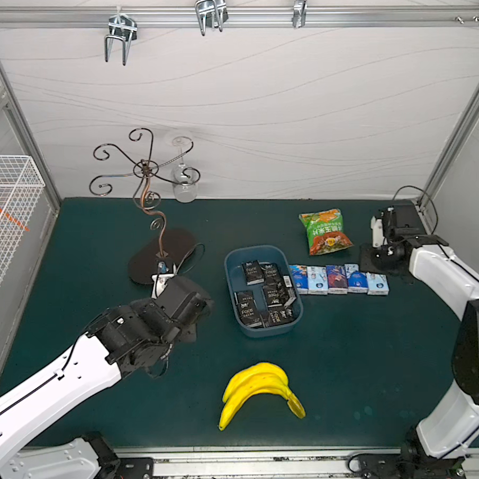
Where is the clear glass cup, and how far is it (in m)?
(184, 190), 1.014 m
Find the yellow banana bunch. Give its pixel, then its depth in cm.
(263, 377), 82.1 cm
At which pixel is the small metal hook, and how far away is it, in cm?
(298, 17), 79.4 cm
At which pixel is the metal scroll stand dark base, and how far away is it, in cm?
(171, 251), 108.9 cm
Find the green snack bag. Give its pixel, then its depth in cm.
(325, 230), 110.3 cm
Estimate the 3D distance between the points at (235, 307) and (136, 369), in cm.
43.0
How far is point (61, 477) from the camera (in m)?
0.57
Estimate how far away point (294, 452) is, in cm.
78.5
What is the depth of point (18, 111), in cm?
99.6
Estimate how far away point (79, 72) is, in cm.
94.3
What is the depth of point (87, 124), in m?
1.03
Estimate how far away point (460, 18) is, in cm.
79.8
